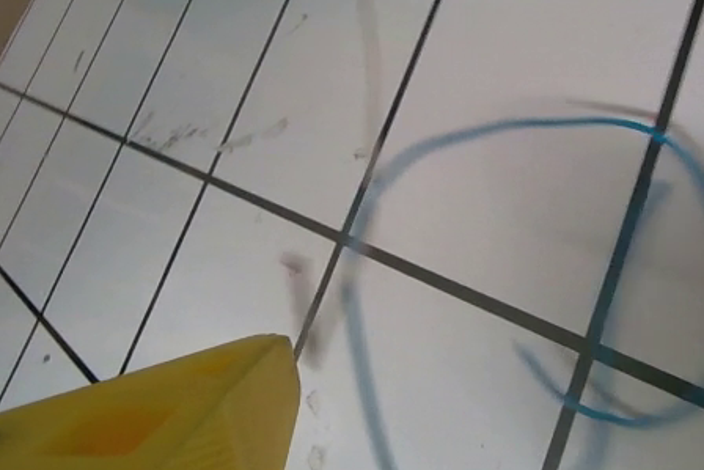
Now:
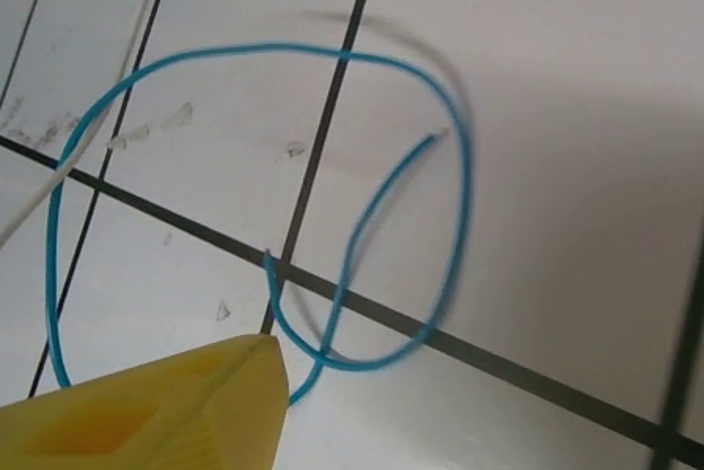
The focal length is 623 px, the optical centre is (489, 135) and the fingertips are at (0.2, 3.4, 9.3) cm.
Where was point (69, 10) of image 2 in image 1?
[197, 48]
